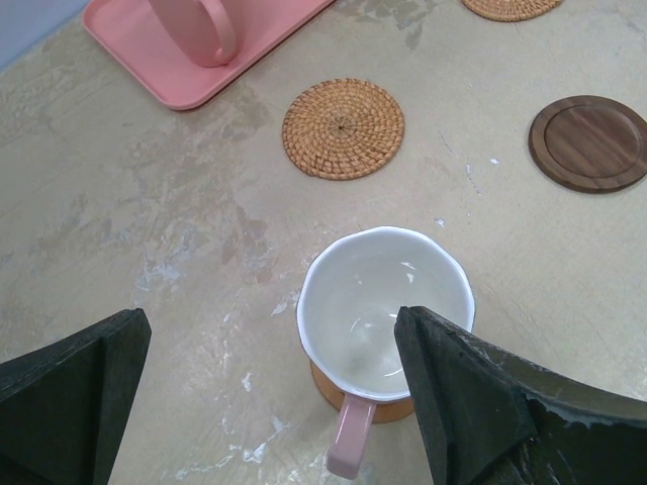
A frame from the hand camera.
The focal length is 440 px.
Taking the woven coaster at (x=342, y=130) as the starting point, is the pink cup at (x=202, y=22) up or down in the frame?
Up
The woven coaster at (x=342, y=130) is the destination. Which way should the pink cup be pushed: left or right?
Right
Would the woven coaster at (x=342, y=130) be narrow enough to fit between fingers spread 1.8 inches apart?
No
